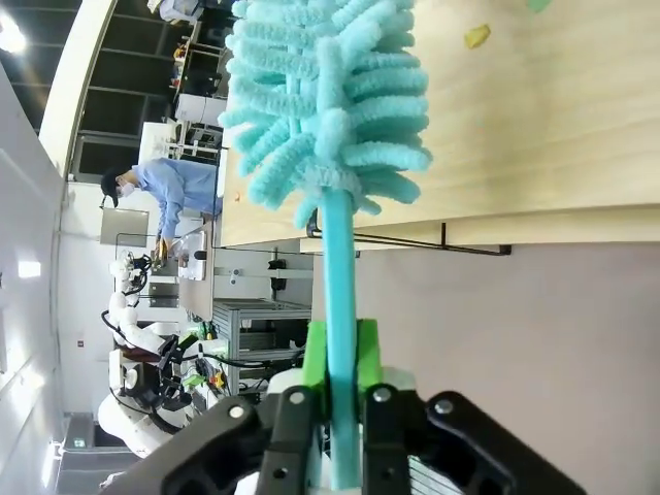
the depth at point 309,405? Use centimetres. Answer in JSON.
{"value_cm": 9.9}
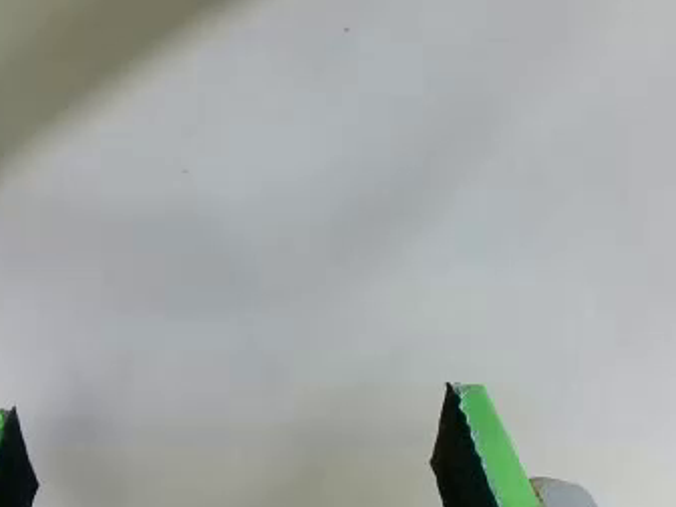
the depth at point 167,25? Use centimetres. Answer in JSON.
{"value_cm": 23.8}
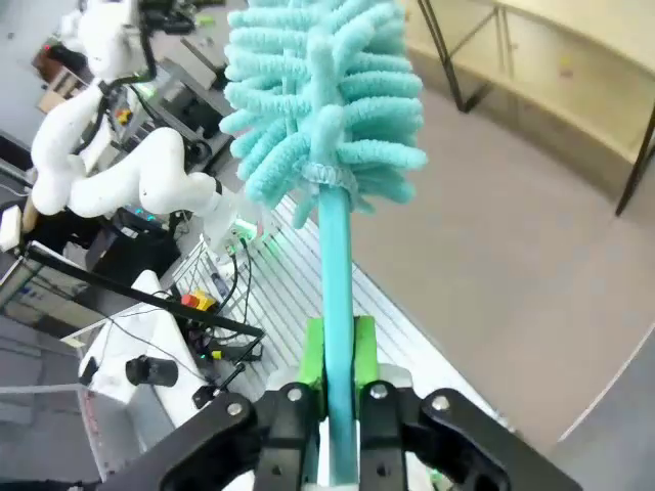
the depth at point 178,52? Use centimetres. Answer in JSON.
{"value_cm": 268.1}
